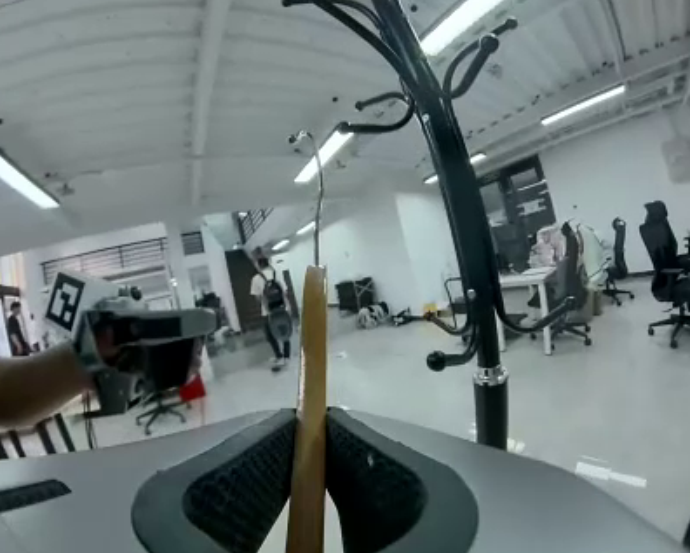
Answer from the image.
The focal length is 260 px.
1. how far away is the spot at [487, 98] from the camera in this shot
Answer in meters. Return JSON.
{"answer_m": 2.82}
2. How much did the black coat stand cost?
Can't tell from the photo.
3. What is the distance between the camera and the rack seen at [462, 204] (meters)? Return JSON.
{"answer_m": 0.34}
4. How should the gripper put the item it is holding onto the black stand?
Guide the metal hook over one of the stand's arms, then let go once it hangs securely.
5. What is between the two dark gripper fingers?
A wooden hanger.
